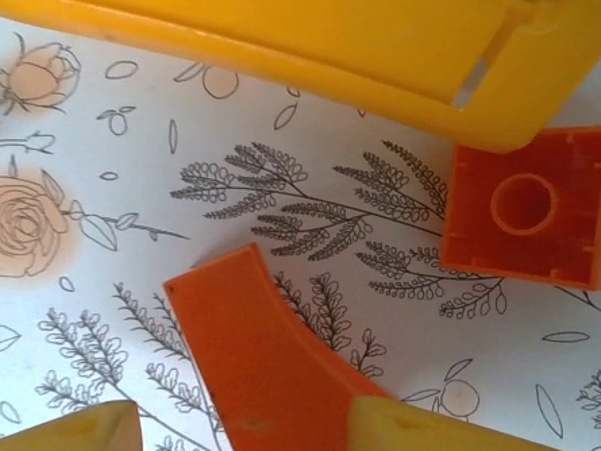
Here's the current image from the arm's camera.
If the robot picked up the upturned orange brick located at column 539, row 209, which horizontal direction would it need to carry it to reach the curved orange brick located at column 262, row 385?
left
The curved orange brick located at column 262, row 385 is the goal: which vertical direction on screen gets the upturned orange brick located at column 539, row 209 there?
down
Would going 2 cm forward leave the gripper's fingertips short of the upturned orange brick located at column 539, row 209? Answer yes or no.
yes
